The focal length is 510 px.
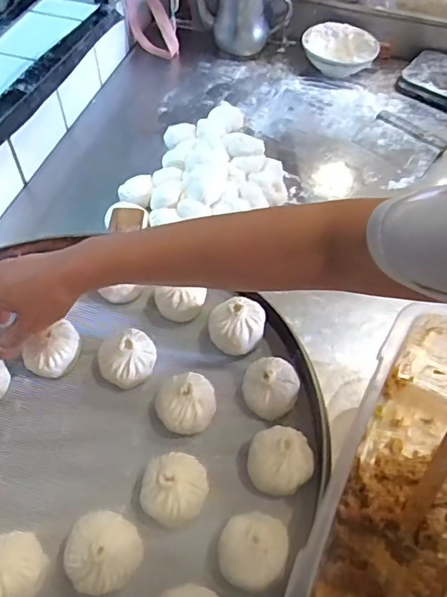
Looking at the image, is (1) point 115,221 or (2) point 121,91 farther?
(2) point 121,91

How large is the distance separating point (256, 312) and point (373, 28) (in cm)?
81.3

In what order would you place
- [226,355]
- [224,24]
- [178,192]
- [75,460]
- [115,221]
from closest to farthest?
[75,460] < [226,355] < [115,221] < [178,192] < [224,24]

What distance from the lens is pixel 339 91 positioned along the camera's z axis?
1023mm

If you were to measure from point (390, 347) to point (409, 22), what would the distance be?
2.740 ft

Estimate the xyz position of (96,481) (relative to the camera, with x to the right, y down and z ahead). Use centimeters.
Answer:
(-12.2, 17.6, 51.4)

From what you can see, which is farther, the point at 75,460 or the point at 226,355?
the point at 226,355

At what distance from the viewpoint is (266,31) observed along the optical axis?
1053 mm

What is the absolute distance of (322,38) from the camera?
1.046m

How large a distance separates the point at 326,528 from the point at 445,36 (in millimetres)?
1028

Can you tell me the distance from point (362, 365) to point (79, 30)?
29.79 inches

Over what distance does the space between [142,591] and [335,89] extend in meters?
0.929

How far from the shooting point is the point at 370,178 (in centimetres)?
87.4

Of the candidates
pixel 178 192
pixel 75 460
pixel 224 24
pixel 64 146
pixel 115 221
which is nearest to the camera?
pixel 75 460

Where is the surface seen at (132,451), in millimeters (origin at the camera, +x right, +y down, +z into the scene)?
(-91, 153, 530)

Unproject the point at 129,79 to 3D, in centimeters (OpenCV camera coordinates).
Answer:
(-19.1, -44.4, 102.2)

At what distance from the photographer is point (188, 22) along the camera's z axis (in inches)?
46.30

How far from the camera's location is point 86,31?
914mm

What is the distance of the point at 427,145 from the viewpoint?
0.908 metres

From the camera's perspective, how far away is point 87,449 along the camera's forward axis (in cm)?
53.4

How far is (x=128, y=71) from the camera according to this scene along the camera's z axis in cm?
105.0

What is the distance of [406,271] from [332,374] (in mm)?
337

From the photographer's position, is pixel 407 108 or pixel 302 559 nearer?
pixel 302 559
